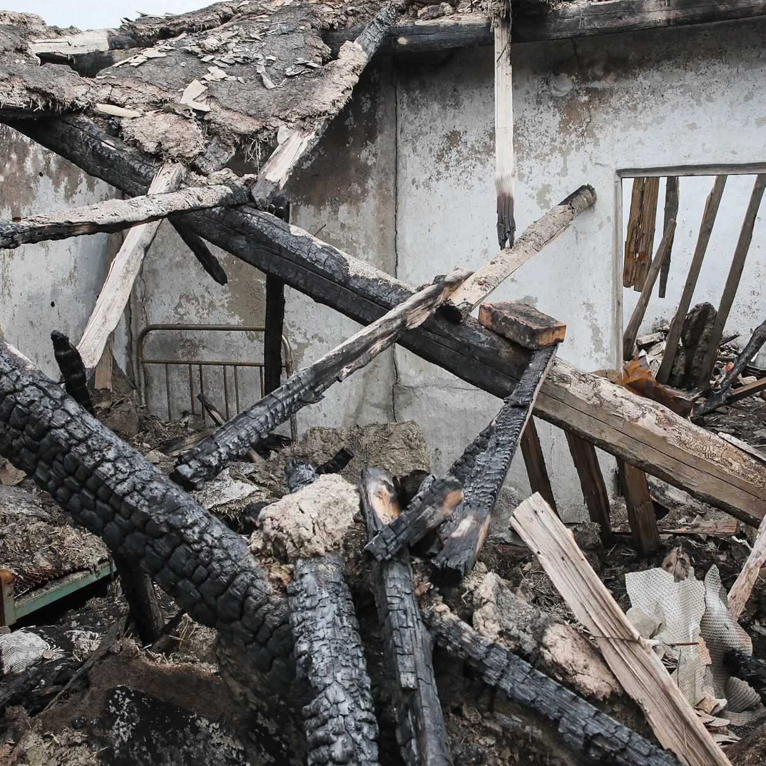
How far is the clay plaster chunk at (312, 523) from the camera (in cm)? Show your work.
Endpoints: (256, 554), (359, 496)
Physical size ≈ 32.9 cm
Size in the image = √((359 - 256)² + (554 - 496)²) = 118 px
Focal length ≈ 730 px
Depth = focal length · physical size / size in the image = 730 · 32.9 / 118 = 203.5 cm
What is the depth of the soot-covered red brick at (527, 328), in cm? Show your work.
Endpoints: (482, 303), (559, 342)
Physical size ≈ 35.1 cm
Size in the image = √((559 - 482)² + (342 - 303)²) = 86 px
Depth = focal length · physical size / size in the image = 730 · 35.1 / 86 = 297.9 cm
